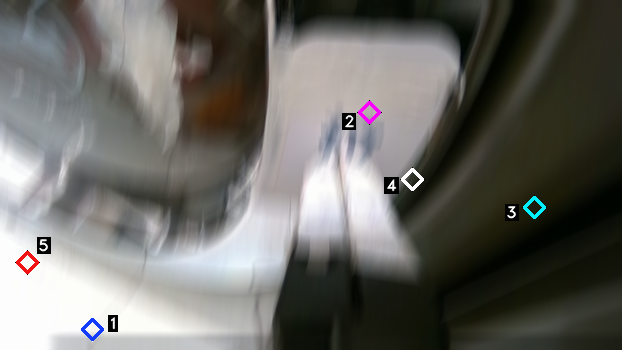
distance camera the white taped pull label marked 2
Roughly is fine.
13 centimetres
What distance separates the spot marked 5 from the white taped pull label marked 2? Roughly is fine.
75 centimetres
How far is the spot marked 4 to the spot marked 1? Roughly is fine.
64 centimetres
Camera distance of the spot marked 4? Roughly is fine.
16 centimetres
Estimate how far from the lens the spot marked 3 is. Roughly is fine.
17 centimetres
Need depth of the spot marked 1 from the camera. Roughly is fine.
55 centimetres
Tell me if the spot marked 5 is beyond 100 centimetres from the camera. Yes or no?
no
